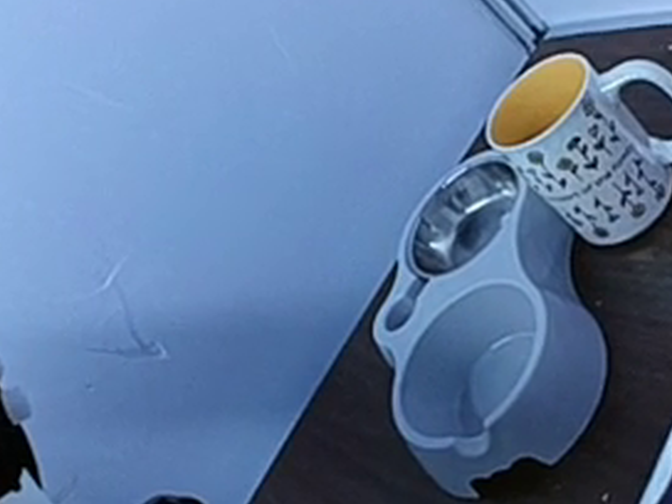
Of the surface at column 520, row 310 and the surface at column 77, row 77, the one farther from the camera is the surface at column 77, row 77.
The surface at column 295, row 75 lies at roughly 809 mm from the camera.
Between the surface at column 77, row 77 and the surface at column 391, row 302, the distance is 340 mm.
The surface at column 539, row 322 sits 522 mm from the camera.
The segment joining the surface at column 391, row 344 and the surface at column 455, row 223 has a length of 132 mm.
